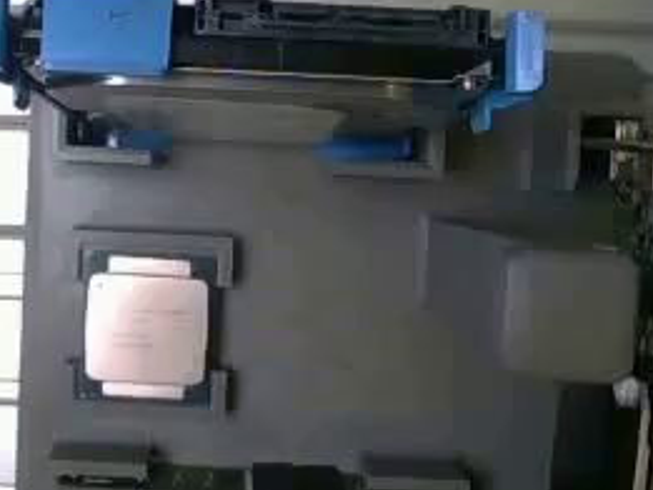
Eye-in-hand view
For the square silver processor, the width is 42 mm.
